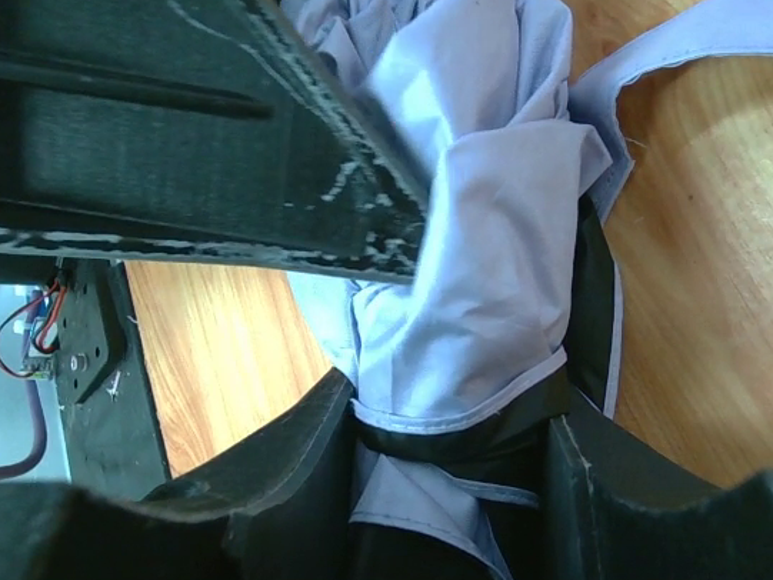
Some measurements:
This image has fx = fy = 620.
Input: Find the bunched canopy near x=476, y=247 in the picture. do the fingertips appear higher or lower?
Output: Lower
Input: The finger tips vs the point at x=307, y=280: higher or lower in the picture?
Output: Lower
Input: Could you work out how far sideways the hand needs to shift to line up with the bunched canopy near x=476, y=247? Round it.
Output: Right: 1 cm
